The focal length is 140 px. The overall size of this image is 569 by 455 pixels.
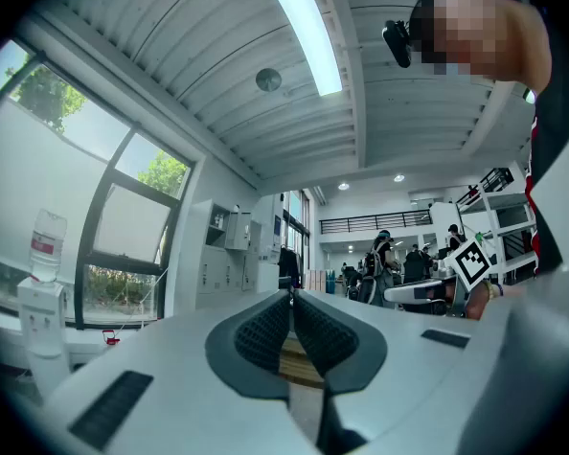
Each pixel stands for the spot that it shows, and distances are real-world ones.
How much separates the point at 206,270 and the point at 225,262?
265 mm

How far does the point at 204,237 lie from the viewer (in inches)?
52.76

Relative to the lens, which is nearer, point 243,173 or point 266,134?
point 266,134

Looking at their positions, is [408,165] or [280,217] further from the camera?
[280,217]

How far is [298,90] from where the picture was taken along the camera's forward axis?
1234 millimetres

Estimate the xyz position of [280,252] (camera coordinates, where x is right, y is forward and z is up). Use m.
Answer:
(-0.118, 3.890, -0.675)

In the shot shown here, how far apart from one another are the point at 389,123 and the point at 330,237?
382.1 cm

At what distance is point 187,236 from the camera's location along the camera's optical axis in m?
1.484

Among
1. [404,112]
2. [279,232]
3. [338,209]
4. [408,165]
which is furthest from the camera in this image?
[338,209]

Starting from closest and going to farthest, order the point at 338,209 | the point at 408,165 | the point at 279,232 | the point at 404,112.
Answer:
the point at 404,112
the point at 408,165
the point at 279,232
the point at 338,209

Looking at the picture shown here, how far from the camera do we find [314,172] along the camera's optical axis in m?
2.553

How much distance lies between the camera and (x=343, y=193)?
15.930 ft

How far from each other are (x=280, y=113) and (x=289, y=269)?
12.017ft

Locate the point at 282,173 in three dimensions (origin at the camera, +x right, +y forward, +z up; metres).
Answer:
(-0.055, 2.861, 1.103)

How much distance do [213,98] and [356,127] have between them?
1814 millimetres

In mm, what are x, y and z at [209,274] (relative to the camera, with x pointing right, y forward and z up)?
(-753, 1345, -473)

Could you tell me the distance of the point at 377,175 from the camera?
223.2 cm

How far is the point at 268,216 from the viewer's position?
3.489m

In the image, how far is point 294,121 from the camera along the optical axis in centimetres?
165.3

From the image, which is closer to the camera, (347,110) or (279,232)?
(347,110)

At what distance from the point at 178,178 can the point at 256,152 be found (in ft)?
4.273

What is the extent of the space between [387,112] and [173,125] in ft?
9.013

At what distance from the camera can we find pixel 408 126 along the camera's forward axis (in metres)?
1.402
